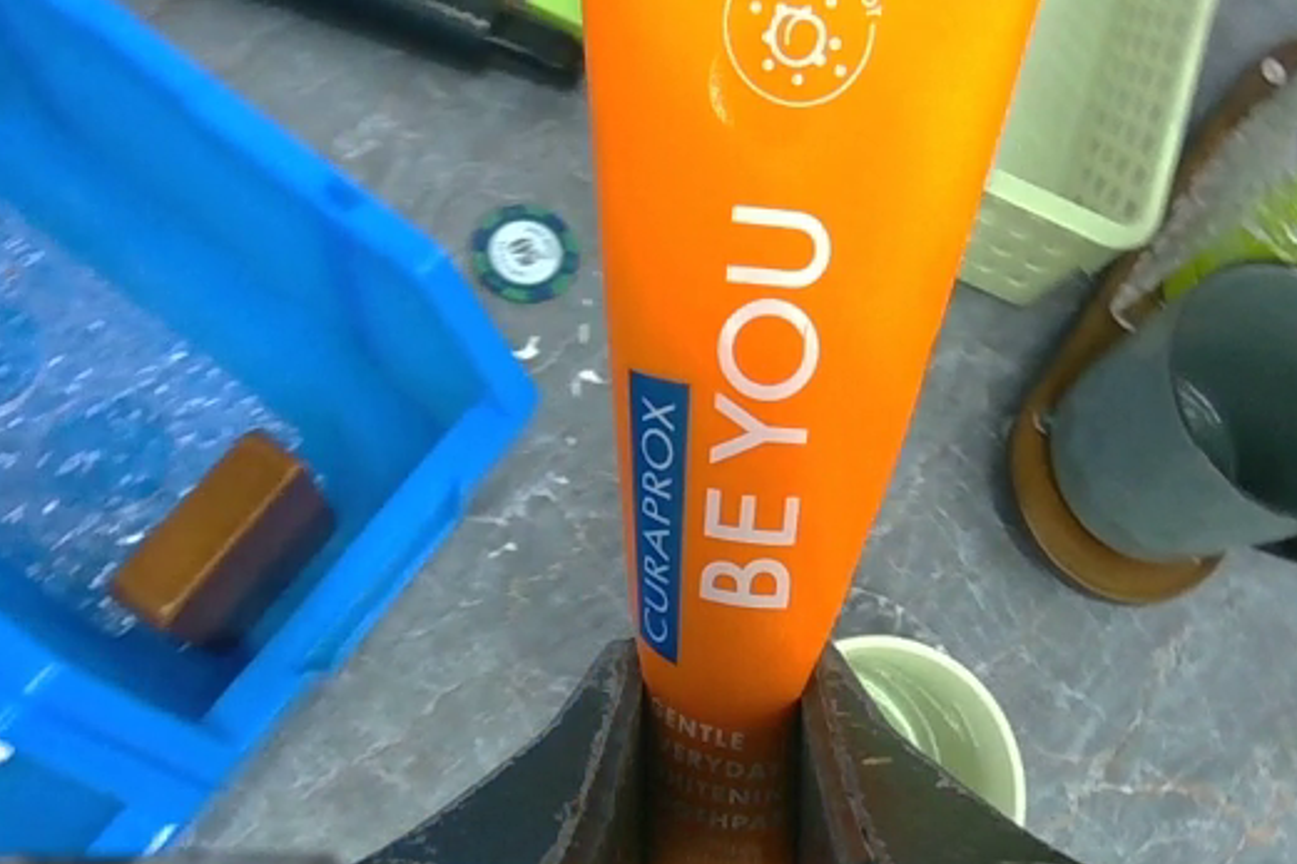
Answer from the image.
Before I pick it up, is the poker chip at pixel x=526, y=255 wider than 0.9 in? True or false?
true
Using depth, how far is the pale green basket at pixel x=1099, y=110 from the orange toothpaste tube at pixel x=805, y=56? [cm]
42.9 cm
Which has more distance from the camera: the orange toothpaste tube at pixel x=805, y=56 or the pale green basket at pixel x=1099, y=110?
the pale green basket
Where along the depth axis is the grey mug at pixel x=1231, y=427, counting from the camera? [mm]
422 mm
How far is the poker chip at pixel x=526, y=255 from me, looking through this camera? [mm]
411 mm
